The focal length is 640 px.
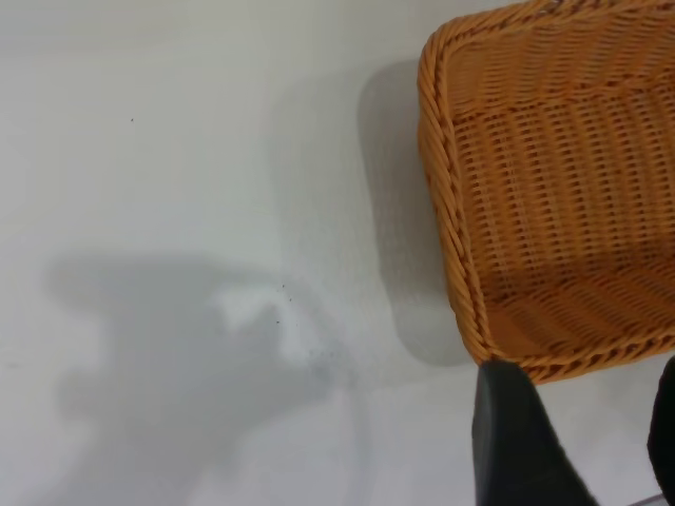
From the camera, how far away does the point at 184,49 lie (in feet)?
1.311

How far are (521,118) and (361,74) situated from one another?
0.373 ft

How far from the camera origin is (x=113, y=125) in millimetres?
386

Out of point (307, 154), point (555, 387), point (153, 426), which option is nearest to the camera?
point (153, 426)

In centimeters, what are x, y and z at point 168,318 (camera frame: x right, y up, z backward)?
(-10.5, -3.5, -38.7)

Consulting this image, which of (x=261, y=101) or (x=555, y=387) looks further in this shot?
(x=555, y=387)

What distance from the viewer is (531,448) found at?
0.093 m

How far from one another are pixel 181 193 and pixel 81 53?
0.325ft

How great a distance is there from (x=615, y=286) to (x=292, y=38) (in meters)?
0.267

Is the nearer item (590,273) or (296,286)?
(296,286)

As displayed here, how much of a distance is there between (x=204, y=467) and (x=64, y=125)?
0.217m

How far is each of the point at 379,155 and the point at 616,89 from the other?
6.98 inches

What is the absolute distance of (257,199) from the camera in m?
0.405

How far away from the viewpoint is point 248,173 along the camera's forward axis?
1.328 ft

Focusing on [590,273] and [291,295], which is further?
[590,273]

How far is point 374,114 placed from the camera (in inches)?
16.85

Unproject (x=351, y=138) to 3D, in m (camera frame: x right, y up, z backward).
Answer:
(0.005, 0.080, -0.423)

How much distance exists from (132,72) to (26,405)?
20.3 centimetres

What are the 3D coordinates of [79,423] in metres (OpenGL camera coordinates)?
(-0.151, -0.093, -0.372)

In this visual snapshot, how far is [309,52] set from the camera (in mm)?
420

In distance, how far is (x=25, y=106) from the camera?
1.229 ft

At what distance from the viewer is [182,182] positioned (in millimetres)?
394

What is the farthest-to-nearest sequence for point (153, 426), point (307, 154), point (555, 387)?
point (555, 387), point (307, 154), point (153, 426)
